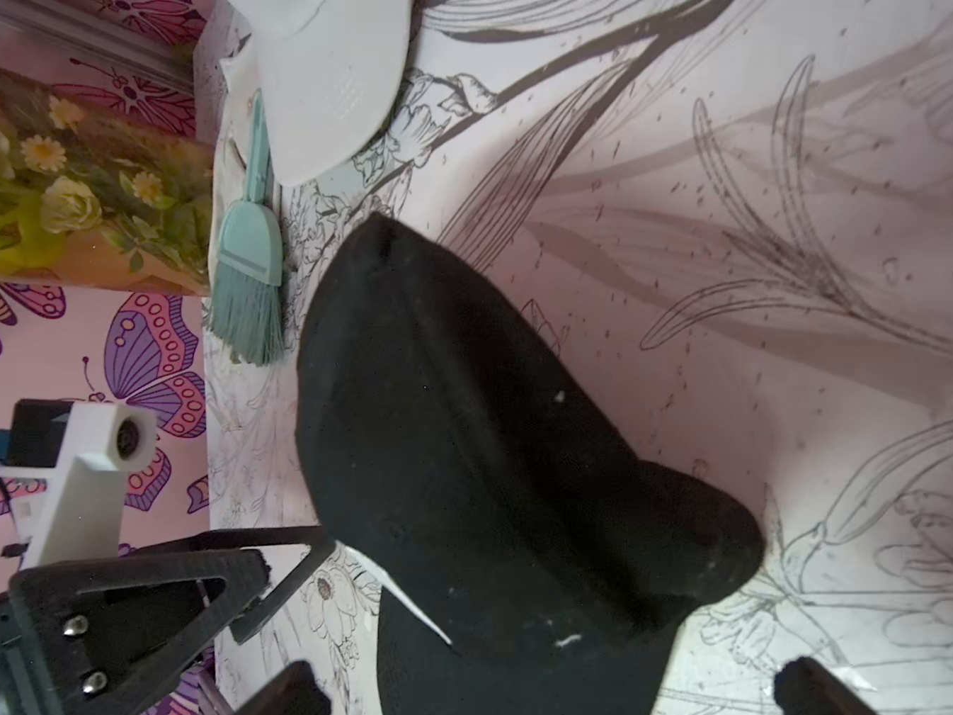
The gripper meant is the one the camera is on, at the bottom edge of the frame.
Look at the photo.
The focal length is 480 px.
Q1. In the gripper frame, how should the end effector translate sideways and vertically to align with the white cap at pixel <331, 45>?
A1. 4.8 inches left, 5.6 inches up

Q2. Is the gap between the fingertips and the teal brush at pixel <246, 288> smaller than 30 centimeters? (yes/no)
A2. no

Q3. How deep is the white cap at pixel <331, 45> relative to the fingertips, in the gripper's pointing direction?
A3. 10.1 inches

